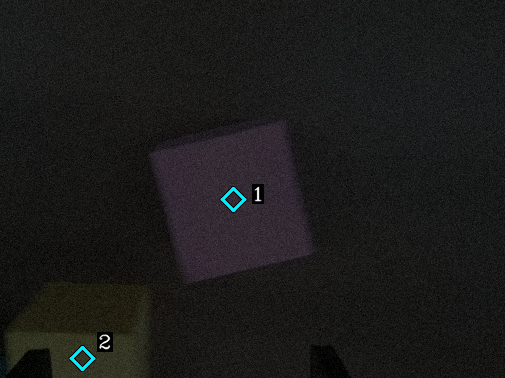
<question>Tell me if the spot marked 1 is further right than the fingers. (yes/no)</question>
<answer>Yes</answer>
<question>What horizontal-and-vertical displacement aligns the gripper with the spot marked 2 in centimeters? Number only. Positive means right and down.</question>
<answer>[-4.9, 2.1]</answer>
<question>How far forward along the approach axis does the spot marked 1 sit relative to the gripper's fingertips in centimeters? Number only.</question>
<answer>4.0</answer>
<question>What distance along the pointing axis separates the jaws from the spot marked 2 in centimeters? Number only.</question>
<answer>3.9</answer>
